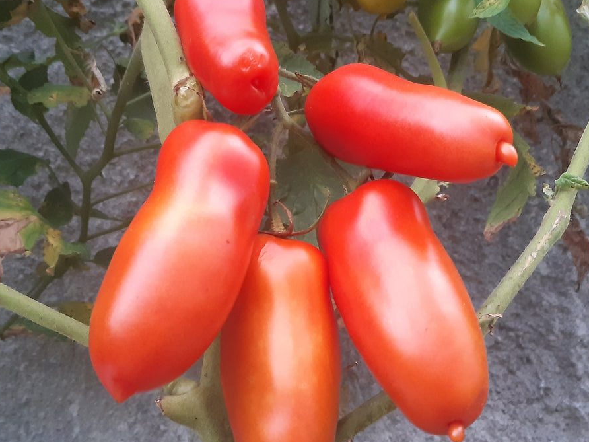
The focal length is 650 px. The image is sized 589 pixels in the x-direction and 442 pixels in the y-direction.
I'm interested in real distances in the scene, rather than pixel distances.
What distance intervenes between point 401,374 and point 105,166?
449 millimetres

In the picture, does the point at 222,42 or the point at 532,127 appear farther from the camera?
the point at 532,127

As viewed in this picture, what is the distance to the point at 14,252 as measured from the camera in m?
0.42

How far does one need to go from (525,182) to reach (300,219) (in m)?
0.18

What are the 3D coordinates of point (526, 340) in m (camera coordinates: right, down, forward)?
(0.24, 0.13, 0.68)

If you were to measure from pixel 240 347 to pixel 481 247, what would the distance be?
0.46 meters

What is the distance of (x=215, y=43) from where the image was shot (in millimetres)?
282

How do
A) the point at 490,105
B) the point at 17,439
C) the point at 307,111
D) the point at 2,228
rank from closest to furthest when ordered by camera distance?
the point at 307,111 < the point at 2,228 < the point at 490,105 < the point at 17,439

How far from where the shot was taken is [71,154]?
22.9 inches

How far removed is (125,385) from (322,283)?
0.10m

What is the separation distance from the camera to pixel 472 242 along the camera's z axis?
695 millimetres

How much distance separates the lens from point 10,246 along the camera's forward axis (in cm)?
41

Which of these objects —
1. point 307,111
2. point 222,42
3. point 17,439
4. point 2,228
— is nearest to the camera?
point 222,42

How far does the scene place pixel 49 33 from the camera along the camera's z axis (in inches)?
20.1

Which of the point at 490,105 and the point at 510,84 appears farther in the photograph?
the point at 510,84

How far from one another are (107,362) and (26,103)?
0.36 meters

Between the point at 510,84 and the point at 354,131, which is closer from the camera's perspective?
the point at 354,131

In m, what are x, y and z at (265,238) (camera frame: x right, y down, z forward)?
(-0.01, 0.01, 0.31)

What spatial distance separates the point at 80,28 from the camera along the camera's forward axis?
55cm

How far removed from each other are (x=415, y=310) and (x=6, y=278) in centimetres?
48

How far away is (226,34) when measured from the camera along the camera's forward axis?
0.28 m

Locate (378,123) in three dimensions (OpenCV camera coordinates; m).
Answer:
(0.04, -0.05, 0.31)

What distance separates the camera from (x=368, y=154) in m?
0.32
